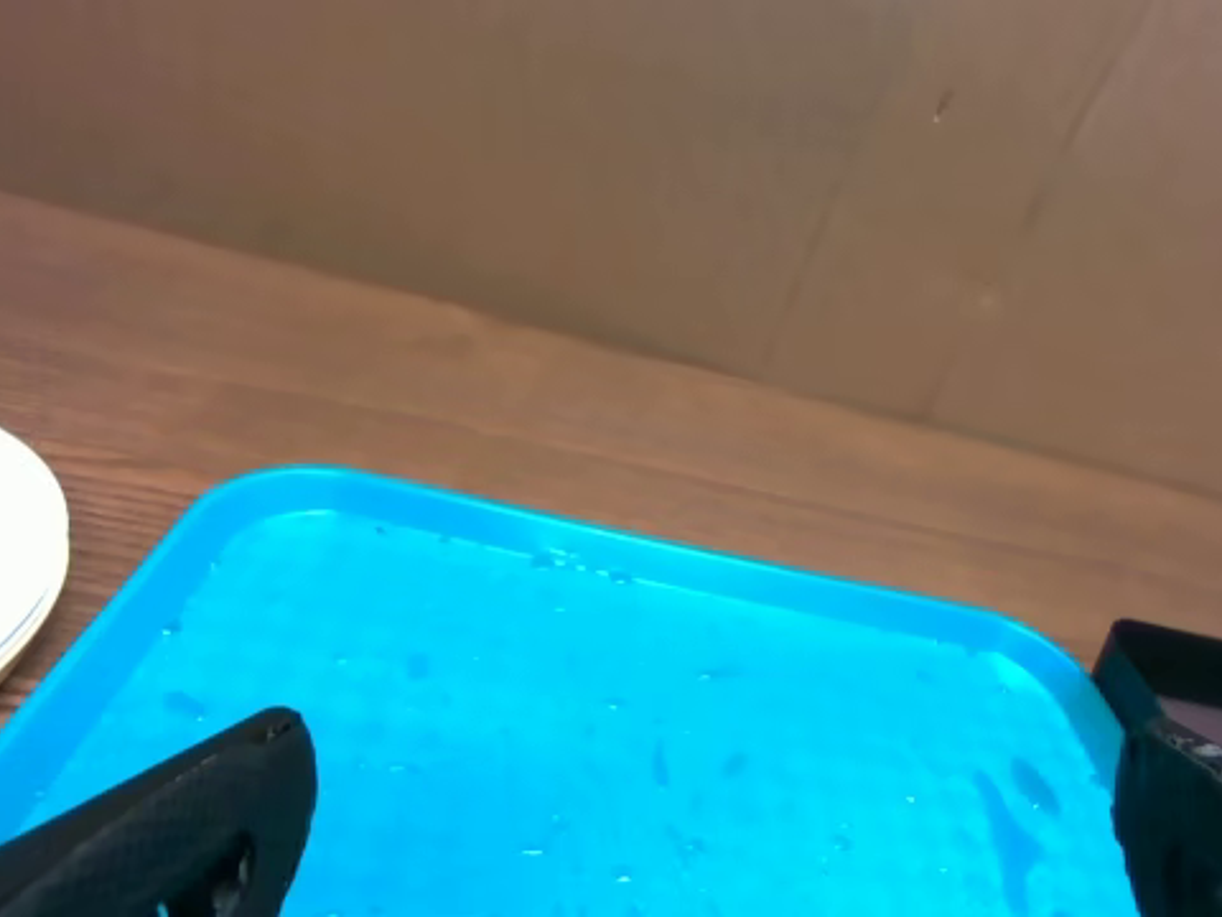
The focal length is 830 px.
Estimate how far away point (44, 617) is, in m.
0.251
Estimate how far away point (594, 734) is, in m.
0.301
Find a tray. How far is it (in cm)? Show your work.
Location: (647, 727)
Opposite edges: (36, 691), (1095, 691)
Apparent size = 1095 - 36 = 1059 px
True size ~ 41.5 cm
Depth = focal length * true size / apparent size = 830 * 41.5 / 1059 = 32.5 cm
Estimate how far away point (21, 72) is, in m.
0.501
